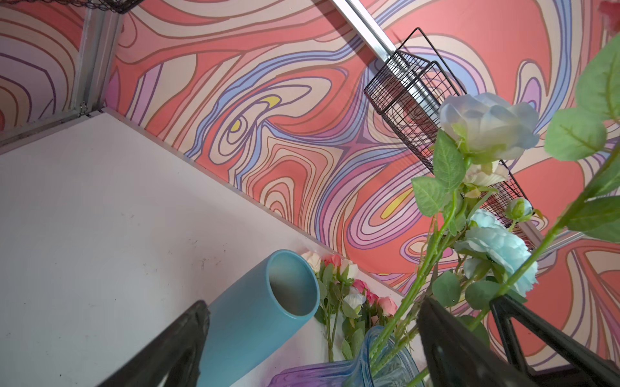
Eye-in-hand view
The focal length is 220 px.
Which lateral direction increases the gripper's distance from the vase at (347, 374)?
Left
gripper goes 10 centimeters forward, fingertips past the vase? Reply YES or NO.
YES
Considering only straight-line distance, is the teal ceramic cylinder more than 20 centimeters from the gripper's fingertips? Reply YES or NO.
NO
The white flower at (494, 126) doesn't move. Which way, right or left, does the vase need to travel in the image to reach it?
Right
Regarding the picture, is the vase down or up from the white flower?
Down
